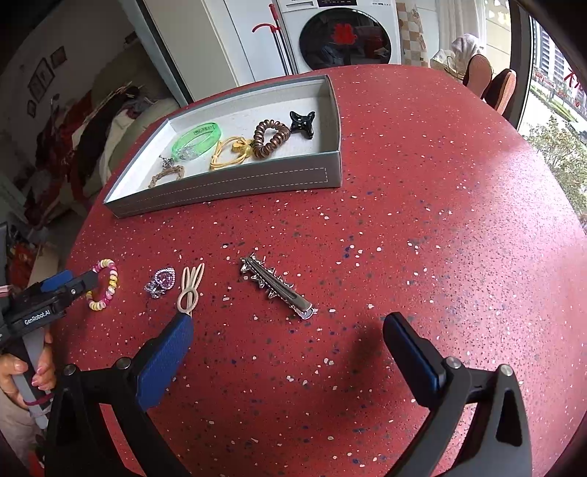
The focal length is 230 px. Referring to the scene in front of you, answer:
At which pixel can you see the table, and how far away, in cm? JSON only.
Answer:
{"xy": [421, 191], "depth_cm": 15.7}

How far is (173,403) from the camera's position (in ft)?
0.39

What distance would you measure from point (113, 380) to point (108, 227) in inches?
11.83

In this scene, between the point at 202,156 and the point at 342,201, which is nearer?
the point at 342,201

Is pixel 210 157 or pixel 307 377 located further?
pixel 210 157

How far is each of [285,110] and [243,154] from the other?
0.12 meters

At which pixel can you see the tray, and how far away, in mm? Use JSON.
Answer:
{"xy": [228, 180], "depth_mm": 180}

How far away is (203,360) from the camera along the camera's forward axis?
0.434 ft

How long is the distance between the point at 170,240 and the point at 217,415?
6.27 inches

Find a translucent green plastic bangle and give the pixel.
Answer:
(196, 141)

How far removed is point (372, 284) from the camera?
0.13 meters

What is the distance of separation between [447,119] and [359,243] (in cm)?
23.7

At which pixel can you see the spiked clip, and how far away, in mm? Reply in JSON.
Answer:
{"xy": [275, 288], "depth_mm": 139}

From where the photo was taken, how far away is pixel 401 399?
3.67 inches

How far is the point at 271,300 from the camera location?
14.4cm

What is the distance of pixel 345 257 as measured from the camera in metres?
0.15

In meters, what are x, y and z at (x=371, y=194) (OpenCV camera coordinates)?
(0.067, -0.045, 0.167)

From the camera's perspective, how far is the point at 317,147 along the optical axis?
0.684ft

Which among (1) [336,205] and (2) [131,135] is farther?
(2) [131,135]

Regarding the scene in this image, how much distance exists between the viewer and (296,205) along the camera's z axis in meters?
0.18

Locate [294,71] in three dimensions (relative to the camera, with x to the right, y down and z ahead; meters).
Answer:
(0.036, -0.885, 0.856)
